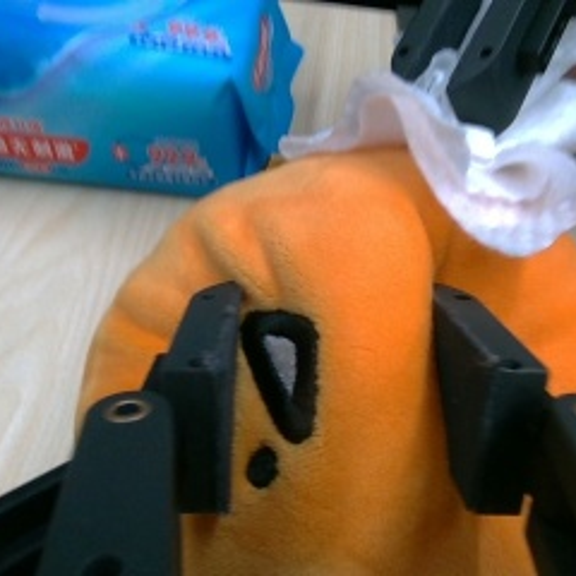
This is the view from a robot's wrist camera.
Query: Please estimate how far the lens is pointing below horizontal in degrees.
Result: 51
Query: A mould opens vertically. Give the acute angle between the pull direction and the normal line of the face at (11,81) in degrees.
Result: 69
